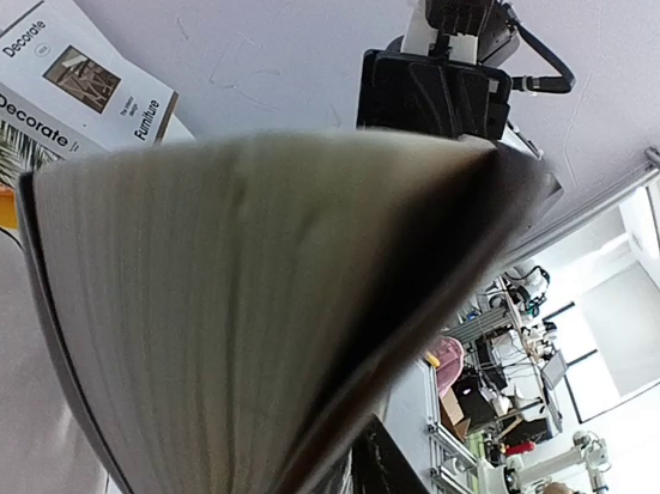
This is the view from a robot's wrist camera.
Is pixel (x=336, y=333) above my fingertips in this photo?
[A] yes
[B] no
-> A
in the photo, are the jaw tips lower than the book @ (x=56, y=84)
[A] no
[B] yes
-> B
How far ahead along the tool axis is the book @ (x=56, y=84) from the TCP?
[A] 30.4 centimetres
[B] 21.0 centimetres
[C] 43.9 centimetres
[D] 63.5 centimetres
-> A
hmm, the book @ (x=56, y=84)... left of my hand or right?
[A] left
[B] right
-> A
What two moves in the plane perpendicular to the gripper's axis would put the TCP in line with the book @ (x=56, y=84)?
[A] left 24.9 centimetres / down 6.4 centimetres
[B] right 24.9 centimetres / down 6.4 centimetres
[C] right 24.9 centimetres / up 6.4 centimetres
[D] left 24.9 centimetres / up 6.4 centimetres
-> D
